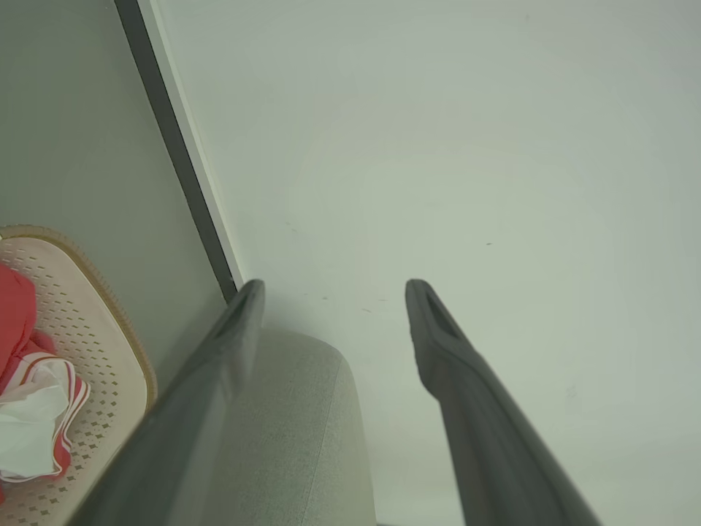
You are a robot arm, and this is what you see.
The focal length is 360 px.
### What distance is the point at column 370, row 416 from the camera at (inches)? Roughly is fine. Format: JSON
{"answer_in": 37}

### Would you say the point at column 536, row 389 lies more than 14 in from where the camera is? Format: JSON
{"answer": true}

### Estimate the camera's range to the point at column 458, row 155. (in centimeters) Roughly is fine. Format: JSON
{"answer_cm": 58}

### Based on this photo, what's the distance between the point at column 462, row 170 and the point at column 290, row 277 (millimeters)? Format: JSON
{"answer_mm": 386}

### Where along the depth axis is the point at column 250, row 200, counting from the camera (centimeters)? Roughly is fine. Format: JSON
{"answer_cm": 65}

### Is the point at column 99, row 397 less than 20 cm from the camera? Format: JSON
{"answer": false}

